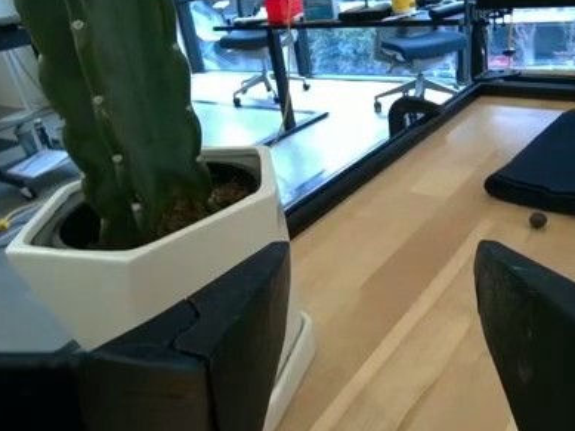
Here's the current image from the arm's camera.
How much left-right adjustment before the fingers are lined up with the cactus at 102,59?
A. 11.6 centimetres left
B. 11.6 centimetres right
A.

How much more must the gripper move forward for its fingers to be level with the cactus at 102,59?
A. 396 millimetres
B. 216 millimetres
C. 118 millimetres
C.

